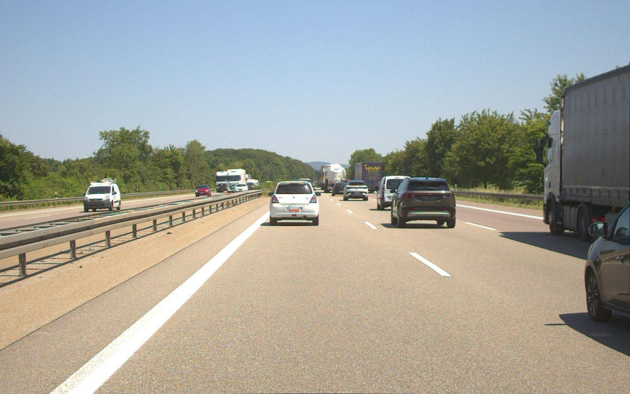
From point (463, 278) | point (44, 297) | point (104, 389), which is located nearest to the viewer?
point (104, 389)

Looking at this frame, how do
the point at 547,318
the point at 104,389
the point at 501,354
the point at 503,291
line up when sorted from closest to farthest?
the point at 104,389
the point at 501,354
the point at 547,318
the point at 503,291

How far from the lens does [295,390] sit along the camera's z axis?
8261mm

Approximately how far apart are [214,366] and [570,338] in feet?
12.2

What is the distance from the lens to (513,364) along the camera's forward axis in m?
9.39

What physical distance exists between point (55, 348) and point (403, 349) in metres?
3.16

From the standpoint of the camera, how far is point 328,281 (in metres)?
17.1

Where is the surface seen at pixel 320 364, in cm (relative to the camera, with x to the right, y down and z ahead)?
(6, 142, 939)

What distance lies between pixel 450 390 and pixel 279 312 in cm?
503

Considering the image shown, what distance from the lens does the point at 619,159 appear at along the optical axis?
1034 inches

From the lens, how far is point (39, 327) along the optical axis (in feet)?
38.4

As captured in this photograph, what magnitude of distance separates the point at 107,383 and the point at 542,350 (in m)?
4.02

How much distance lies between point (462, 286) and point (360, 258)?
5.75m

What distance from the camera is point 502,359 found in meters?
9.73

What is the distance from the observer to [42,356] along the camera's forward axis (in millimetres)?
9737

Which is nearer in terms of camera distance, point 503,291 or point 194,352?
point 194,352

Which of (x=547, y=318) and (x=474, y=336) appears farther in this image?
(x=547, y=318)

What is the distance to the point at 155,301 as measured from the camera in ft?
46.3

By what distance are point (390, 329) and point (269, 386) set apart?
3.46 meters

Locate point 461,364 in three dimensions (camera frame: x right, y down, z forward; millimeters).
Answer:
(1249, 1430, 9434)

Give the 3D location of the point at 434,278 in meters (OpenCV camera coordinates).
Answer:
(1.90, 1.33, 17.50)

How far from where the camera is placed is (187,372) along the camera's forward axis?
9.07 metres

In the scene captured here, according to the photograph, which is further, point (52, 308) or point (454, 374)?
point (52, 308)
